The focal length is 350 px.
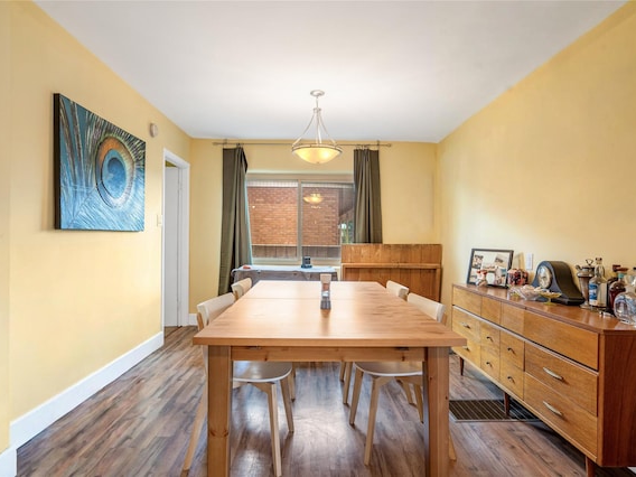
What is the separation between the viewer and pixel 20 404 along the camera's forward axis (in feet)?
6.89

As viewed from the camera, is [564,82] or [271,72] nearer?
[564,82]

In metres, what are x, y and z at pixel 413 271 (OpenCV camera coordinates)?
(1.30, 0.45, 4.70)

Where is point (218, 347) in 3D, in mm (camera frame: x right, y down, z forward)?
(-420, 465, 1504)

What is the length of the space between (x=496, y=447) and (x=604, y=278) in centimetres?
118

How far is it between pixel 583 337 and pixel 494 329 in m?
0.85

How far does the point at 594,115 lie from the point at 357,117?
2.26 metres

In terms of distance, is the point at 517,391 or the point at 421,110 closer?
the point at 517,391

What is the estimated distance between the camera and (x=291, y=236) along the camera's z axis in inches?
202

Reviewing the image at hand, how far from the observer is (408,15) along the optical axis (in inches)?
83.7

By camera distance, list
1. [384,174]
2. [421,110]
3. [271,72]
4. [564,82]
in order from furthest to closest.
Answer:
1. [384,174]
2. [421,110]
3. [271,72]
4. [564,82]

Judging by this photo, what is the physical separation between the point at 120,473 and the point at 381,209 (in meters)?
3.92

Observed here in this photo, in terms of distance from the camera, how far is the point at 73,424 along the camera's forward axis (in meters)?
2.30

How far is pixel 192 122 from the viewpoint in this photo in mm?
4222

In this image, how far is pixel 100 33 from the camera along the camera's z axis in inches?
95.7

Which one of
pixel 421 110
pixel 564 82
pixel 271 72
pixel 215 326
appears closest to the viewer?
pixel 215 326

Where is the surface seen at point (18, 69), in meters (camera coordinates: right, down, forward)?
(-1.72, -0.97, 2.07)

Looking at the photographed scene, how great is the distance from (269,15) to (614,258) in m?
2.51

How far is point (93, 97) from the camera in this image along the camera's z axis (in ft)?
8.95

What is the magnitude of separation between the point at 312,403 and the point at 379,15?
265cm

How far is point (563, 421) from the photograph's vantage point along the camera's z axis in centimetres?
180

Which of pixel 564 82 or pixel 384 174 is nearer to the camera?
pixel 564 82

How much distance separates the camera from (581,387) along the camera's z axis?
66.1 inches
